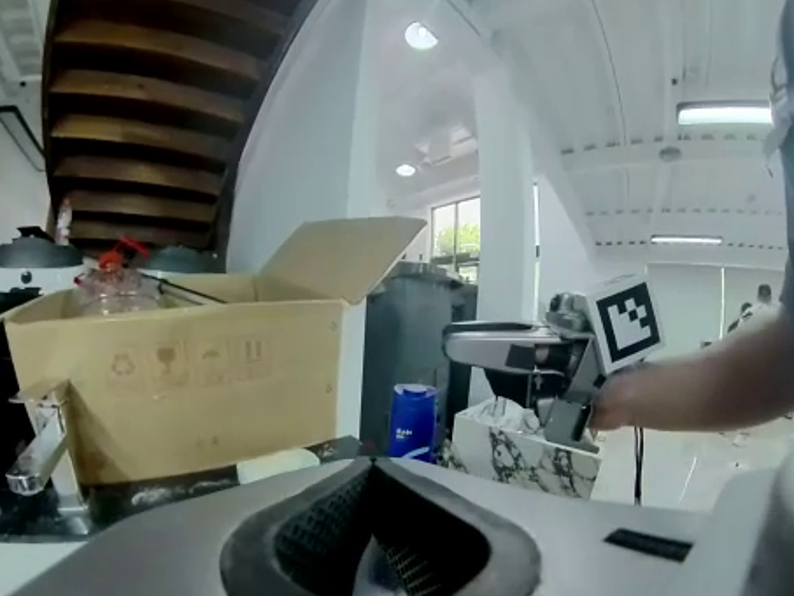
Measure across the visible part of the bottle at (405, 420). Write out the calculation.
Actual span ≈ 5.5 cm
Opposite edges: (389, 419), (435, 422)
Span in pixels = √((435 − 389)² + (422 − 419)²) = 46 px
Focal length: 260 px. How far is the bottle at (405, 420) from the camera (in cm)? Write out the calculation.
Distance from the camera = focal length × actual span ÷ span in pixels = 260 × 5.5 ÷ 46 = 31.1 cm
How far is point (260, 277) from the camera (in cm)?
85.0
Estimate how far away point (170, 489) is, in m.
0.303
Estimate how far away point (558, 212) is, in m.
4.928
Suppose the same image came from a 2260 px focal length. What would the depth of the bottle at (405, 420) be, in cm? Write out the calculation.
Distance from the camera = focal length × actual span ÷ span in pixels = 2260 × 5.5 ÷ 46 = 270.2 cm
